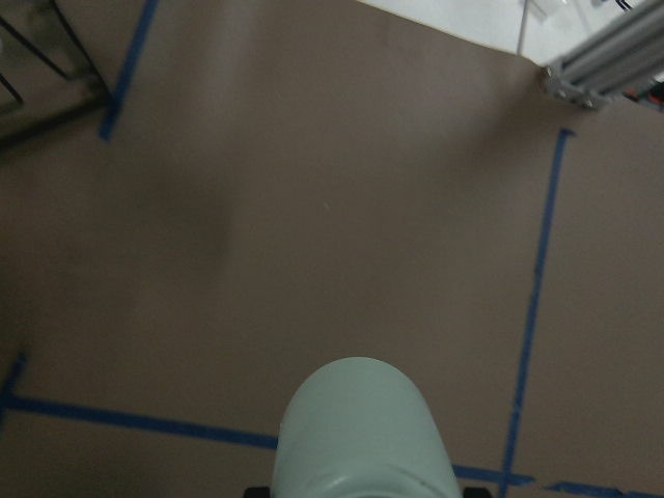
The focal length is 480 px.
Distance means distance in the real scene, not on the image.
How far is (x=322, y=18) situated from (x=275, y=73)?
71 mm

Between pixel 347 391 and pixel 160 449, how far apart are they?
0.253 metres

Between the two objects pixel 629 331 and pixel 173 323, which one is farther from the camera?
pixel 629 331

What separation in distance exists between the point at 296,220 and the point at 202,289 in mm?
93

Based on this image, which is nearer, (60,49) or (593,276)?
(60,49)

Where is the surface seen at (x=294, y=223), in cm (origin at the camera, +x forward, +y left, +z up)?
(39.8, 3.2, 2.3)

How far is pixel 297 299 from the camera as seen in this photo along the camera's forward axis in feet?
1.284

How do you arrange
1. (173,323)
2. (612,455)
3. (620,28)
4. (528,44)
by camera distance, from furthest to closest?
(528,44) > (612,455) > (620,28) > (173,323)

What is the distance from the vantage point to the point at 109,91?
375 millimetres

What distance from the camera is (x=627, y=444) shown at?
0.453m

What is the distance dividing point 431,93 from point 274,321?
25.1 centimetres

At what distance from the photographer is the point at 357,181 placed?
41.7 centimetres

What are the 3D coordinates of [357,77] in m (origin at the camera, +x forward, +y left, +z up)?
(0.430, -0.022, 0.155)

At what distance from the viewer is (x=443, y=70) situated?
0.452 meters

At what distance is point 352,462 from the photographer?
0.133 metres

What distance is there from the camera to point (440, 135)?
17.42 inches

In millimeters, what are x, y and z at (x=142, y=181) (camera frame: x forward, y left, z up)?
(372, 146, 55)

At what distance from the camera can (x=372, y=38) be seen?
0.438 metres

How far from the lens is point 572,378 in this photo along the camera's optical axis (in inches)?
17.57

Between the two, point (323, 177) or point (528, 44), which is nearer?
point (323, 177)

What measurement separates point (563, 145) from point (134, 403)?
0.448 m

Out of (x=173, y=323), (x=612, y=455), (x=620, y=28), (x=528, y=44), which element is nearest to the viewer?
(x=173, y=323)

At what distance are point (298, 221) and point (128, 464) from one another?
220 mm
